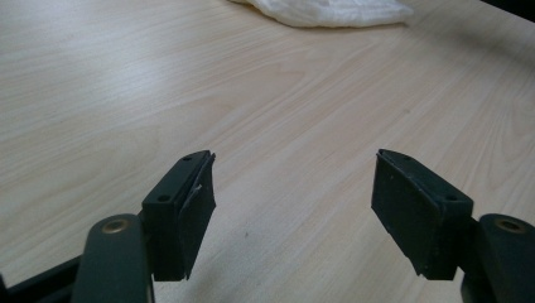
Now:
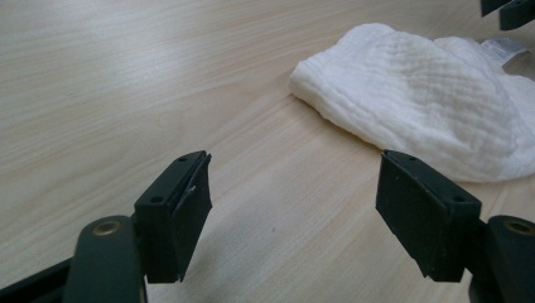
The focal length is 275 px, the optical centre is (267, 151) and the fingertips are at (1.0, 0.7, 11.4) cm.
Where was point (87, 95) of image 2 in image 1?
[64, 114]
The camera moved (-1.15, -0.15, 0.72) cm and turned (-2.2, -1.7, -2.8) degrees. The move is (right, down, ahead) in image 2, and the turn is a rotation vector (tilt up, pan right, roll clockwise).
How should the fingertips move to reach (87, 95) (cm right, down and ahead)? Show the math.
Same point in image 1: (64, 114)
Lens distortion: small
Corrected for the turn = (64, 114) rotated by (2.2, 1.7, 2.8) degrees = (77, 95)
Parallax in x = 77 - 87 = -10 px
Pixels from centre = 77 - 267 = -190 px
Depth = (focal length · move right - pixels from centre · move ahead) / parallax = (275 · (-1.15) - (-190) · 0.72) / (-10) = (-316.25 - (-136.8)) / (-10) = -179.45 / (-10) = 17.9 cm
Right of the camera ≈ -11.9 cm
Down from the camera ≈ -3.7 cm
From the fingertips = (right, down, depth) - fingertips = (-11.9, -3.7, 17.9) - (1.0, 0.7, 11.4) = (-12.9, -4.4, 6.5) cm
If I closed now, would that point be between the fingertips? no
